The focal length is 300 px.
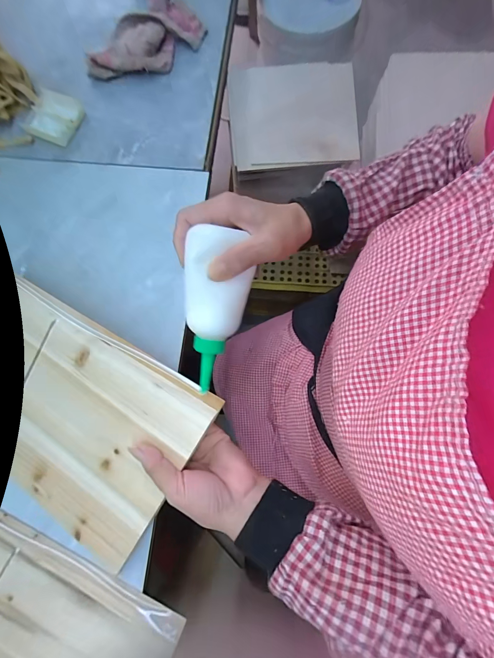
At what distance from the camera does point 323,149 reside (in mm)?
475

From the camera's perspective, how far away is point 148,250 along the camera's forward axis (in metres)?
0.41

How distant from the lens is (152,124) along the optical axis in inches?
17.18

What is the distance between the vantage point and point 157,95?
0.45m

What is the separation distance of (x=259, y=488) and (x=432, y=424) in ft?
0.65

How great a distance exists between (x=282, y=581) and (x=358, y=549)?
69mm

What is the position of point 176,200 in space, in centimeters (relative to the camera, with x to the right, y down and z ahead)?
(-9.9, -18.3, 42.2)

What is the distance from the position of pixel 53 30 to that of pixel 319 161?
0.50m

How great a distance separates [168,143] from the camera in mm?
433

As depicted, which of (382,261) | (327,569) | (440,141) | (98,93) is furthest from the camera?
(98,93)

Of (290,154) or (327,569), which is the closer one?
(327,569)

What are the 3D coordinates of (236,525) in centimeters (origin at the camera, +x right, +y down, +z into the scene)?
(-1.0, 17.9, 27.0)

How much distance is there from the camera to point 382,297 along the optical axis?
7.80 inches

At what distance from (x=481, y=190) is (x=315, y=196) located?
0.17 metres

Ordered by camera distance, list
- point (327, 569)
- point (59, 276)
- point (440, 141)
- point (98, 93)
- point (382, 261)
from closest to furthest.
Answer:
point (382, 261) → point (327, 569) → point (440, 141) → point (59, 276) → point (98, 93)

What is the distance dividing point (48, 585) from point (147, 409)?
22.8 cm

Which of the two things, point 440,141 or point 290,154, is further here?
point 290,154

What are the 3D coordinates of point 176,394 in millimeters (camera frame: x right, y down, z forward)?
(-70, 65, 297)

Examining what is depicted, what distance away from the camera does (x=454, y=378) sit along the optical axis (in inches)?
5.27

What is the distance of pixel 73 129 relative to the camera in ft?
1.44

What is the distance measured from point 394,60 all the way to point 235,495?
665 mm

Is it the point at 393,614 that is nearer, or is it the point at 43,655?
the point at 393,614

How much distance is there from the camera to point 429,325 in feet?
0.55
